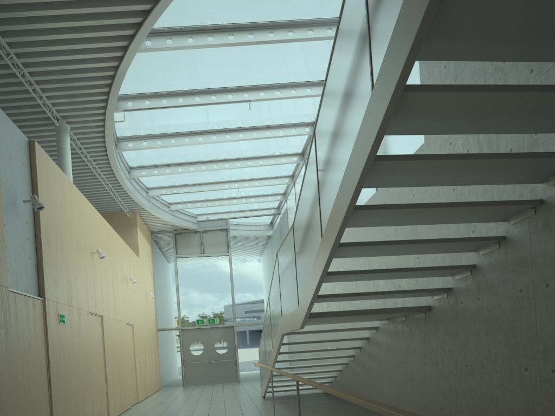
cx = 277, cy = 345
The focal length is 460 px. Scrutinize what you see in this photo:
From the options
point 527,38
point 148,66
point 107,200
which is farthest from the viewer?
point 107,200

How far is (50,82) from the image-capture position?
6.71 meters

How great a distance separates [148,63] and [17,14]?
2.38m

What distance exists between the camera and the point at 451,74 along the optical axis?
4.64 meters

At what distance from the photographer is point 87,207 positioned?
8295 mm

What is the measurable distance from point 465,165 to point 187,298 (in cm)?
1447

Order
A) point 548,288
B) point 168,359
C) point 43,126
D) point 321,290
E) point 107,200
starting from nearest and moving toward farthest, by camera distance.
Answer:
point 548,288 → point 43,126 → point 321,290 → point 107,200 → point 168,359

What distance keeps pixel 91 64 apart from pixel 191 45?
1437 millimetres

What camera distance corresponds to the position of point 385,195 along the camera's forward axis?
663cm

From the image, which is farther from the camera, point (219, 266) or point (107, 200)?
point (219, 266)

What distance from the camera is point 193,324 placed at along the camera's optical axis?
1677 centimetres

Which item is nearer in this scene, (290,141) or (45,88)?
(45,88)

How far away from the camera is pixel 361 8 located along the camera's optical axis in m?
2.70

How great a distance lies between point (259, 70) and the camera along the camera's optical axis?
7.99 metres

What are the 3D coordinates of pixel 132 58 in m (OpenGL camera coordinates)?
(-1.99, 3.94, -6.32)

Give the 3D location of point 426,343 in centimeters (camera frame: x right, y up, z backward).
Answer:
(182, 3, -562)

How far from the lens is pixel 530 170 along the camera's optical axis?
318cm

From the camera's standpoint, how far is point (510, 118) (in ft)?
8.94

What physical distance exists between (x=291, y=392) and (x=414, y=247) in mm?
8189

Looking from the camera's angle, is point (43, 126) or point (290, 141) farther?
point (290, 141)

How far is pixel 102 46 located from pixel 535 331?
6254mm

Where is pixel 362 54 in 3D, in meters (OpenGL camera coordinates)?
(0.50, 1.73, -2.73)

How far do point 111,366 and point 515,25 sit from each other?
862cm
